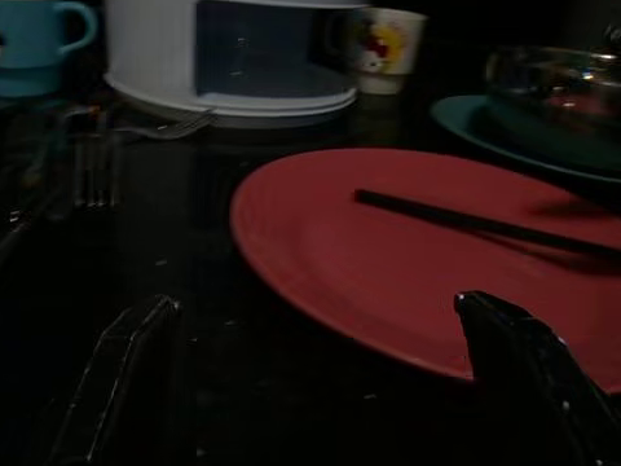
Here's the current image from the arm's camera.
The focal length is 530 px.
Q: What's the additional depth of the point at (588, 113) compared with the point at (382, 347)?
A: 0.185 metres
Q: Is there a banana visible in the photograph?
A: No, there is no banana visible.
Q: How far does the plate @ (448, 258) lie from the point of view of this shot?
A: 0.274 metres
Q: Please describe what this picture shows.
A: A dimly lit, dark, shiny surface holds a red plate with a thin dark stick on it, surrounded by forks, cups, a white container and a glass bowl on a teal plate, with gripper fingers in the foreground.
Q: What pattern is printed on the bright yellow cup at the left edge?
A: The cup at the left edge is blue, not yellow.
